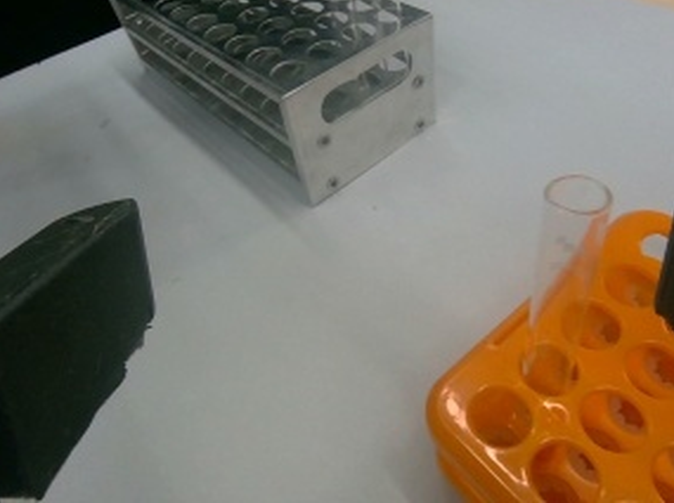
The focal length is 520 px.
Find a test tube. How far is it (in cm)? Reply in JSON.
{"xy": [578, 194], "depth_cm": 12.0}
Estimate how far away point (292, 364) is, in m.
0.23
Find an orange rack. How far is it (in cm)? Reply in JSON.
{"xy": [646, 435], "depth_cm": 14.3}
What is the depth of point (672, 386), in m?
0.15
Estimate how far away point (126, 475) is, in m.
0.20
